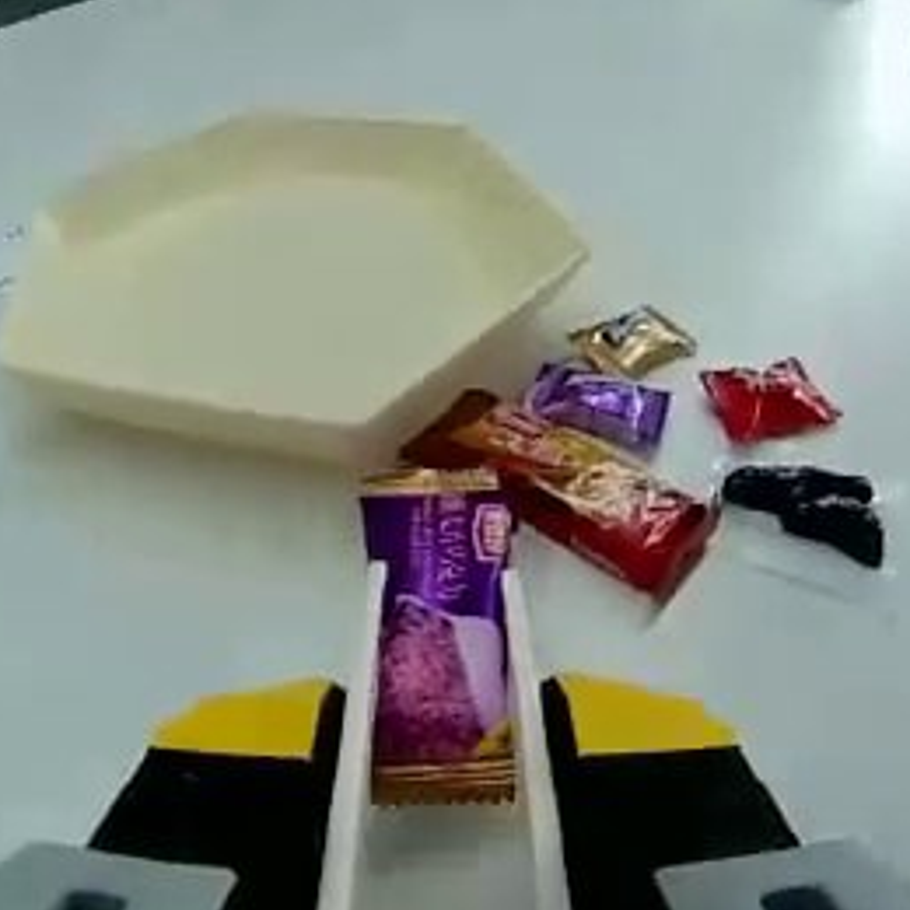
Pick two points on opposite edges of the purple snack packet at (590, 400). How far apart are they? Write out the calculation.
Physical size ≈ 4.3 cm
Opposite edges: (535, 382), (664, 425)
Size in pixels = sqrt((664 - 535)^2 + (425 - 382)^2) = 136 px
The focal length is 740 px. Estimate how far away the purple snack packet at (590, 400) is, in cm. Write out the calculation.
Depth = focal length * physical size / size in pixels = 740 * 4.3 / 136 = 23.4 cm
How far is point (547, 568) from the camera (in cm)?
18.5
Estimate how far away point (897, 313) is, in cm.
28.0
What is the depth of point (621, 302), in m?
0.28
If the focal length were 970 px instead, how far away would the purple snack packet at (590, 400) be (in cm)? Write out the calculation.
Depth = focal length * physical size / size in pixels = 970 * 4.3 / 136 = 30.7 cm
